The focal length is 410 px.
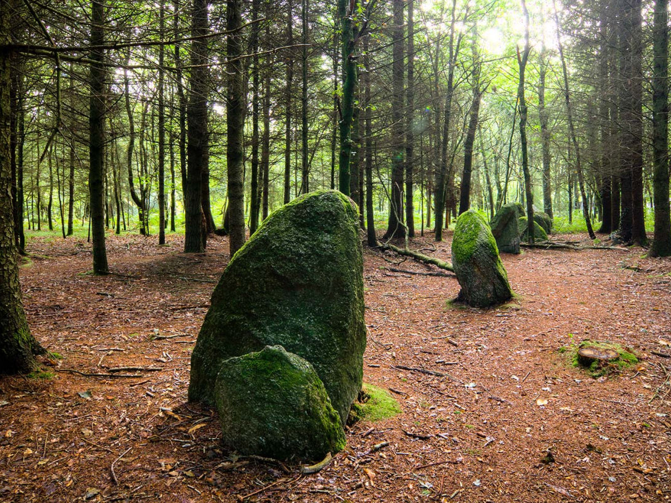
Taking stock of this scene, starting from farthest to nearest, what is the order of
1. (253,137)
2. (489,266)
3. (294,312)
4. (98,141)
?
(253,137)
(98,141)
(489,266)
(294,312)

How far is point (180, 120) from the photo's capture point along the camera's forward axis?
11856mm

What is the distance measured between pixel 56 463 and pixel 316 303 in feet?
7.38

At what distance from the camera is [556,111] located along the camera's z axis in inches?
771

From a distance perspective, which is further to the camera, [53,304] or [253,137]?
[253,137]

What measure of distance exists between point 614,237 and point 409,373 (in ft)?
48.6

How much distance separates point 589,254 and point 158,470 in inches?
586

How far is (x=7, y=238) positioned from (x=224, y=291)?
2.34m

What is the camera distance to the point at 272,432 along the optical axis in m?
3.08

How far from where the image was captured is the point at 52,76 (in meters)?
5.25

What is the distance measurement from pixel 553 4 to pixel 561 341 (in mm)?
16709

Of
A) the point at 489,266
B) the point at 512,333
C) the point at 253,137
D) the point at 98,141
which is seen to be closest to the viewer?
the point at 512,333

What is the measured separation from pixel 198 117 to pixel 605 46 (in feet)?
46.8

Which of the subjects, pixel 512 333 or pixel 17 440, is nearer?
pixel 17 440

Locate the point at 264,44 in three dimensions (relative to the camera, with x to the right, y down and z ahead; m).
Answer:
(-1.68, -5.08, 10.20)

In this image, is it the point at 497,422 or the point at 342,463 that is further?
the point at 497,422

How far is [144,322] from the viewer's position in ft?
22.7

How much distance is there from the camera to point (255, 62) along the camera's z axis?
34.6 feet

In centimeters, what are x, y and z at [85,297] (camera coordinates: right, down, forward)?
(-475, 90, 829)

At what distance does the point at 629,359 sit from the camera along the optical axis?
16.1ft

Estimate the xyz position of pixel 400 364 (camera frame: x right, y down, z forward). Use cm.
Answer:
(95, 160, 566)

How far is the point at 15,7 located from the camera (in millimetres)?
4717

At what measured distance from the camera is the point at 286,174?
16.8 meters
